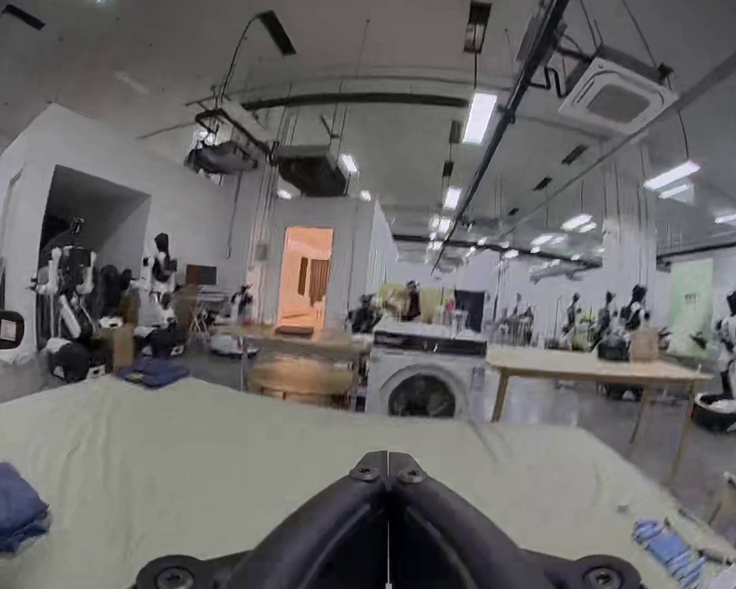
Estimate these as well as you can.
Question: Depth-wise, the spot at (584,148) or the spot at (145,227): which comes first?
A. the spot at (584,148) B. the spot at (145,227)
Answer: B

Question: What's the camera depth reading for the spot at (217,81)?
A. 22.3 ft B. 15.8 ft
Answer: B

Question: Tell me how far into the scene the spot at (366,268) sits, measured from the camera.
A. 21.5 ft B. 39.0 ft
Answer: A

